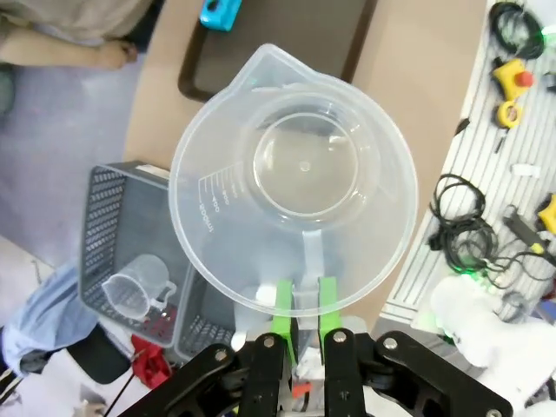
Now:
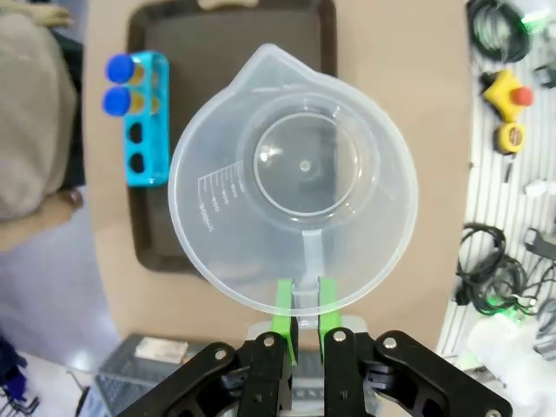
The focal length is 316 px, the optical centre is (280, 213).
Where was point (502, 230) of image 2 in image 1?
[484, 195]
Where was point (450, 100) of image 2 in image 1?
[459, 48]
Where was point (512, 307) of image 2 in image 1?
[480, 272]
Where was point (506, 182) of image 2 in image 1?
[496, 152]
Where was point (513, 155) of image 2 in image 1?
[508, 129]
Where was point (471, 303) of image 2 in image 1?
[443, 252]
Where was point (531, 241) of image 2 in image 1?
[509, 215]
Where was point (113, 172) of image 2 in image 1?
[183, 18]
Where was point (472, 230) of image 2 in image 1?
[457, 182]
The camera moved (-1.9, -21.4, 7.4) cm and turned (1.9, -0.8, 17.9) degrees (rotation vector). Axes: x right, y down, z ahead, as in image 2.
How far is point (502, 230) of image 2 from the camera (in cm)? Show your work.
In image 1: (484, 195)
Lens distortion: too large to triangulate
Estimated depth ~ 58.4 cm
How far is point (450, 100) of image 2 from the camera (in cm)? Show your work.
In image 1: (459, 48)
Lens distortion: too large to triangulate
Estimated depth ~ 39.7 cm
